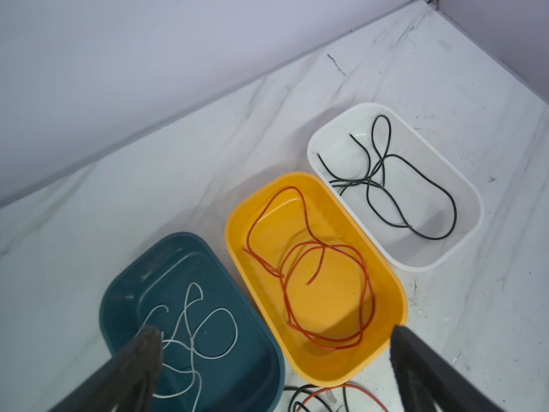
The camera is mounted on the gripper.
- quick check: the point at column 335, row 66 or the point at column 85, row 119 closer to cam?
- The point at column 85, row 119
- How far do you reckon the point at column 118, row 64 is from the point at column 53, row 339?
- 41.8 centimeters
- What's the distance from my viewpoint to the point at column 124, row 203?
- 44.4 centimeters
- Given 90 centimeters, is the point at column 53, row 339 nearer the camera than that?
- Yes
